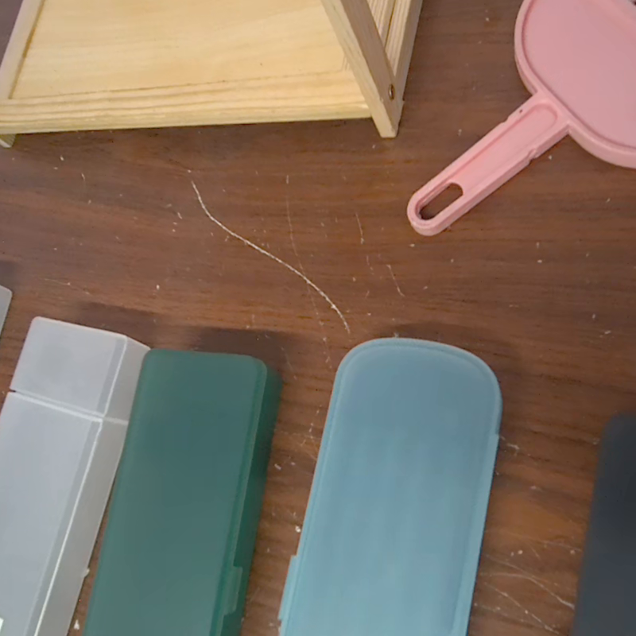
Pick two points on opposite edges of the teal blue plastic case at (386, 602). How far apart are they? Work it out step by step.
Real size ≈ 7.7 cm
Edges: (286, 585), (468, 616)
Size in pixels = sqrt((468 - 286)^2 + (616 - 585)^2) = 185 px
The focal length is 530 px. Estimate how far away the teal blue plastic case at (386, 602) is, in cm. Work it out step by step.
Distance = focal length * real size / size in pixels = 530 * 7.7 / 185 = 22.1 cm
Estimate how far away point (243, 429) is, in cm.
25.3
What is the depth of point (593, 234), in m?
0.24
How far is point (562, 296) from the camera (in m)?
0.24
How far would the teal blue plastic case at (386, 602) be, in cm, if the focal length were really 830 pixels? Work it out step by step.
Distance = focal length * real size / size in pixels = 830 * 7.7 / 185 = 34.5 cm
